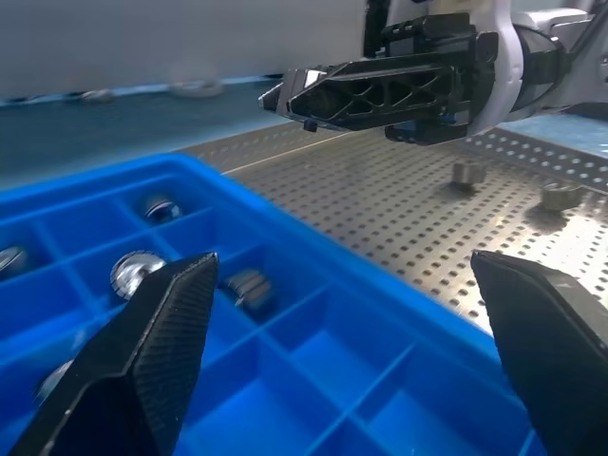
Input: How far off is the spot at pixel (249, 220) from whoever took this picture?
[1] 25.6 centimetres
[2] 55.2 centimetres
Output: 1
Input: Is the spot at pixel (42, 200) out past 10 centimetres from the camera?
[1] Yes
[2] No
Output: 1
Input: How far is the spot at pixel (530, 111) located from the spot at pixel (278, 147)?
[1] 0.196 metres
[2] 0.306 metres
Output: 2
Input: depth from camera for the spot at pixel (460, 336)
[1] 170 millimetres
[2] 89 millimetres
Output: 1
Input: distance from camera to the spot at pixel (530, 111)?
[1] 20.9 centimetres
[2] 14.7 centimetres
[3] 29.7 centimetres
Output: 1
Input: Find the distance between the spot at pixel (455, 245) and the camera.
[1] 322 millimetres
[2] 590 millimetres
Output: 1
